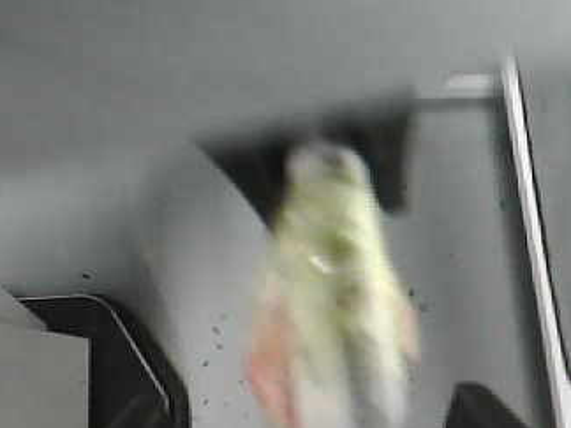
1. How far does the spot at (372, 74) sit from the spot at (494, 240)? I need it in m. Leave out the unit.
1.106
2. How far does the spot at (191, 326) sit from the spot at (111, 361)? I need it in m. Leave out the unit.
0.153
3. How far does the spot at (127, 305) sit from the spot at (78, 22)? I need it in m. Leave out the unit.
1.077
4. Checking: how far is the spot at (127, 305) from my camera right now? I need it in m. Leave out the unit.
1.113
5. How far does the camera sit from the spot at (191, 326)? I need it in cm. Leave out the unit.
110.5
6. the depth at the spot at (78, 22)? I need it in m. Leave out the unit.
0.061
